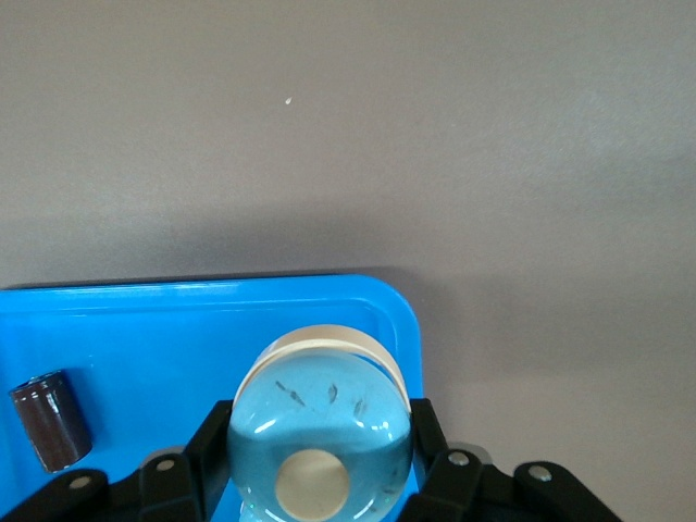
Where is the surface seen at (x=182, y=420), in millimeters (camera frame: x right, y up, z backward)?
(-118, -110, -292)

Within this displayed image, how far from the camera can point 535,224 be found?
24.5 centimetres

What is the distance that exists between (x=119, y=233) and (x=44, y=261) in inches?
2.45

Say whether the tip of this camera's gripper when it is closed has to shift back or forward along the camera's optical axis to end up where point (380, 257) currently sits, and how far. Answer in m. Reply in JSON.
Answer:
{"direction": "forward", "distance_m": 0.096}

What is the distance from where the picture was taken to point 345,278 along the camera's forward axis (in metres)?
0.23

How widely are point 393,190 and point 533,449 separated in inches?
7.37

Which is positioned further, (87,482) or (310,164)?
(310,164)

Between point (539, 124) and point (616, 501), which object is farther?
point (616, 501)

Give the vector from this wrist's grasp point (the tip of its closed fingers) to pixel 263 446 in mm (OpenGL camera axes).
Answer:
(-13, 9, 47)

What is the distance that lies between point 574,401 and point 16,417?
388 mm

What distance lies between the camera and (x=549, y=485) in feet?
0.32

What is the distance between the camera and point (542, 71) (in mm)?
232

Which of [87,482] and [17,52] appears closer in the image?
[87,482]

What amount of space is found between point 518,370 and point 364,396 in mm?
175

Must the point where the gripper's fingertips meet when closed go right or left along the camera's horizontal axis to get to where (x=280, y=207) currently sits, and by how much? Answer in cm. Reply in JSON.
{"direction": "left", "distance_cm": 3.3}

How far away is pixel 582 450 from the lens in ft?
0.86

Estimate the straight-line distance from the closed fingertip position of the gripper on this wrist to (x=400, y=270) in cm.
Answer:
11.8

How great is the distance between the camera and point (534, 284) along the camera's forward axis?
0.25 m

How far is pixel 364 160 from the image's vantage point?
25.2cm

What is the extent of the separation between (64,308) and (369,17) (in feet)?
0.82

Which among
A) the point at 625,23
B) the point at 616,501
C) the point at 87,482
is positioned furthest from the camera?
the point at 616,501

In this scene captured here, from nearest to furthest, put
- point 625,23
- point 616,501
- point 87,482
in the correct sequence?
1. point 87,482
2. point 625,23
3. point 616,501

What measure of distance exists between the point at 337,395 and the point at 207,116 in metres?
0.21

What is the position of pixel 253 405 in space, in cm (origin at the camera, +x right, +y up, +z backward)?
(-2.8, -4.1, -12.1)

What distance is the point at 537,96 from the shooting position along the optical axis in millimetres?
235

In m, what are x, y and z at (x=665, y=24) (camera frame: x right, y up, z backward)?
(0.167, 0.126, -0.222)

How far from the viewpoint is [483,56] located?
0.23 metres
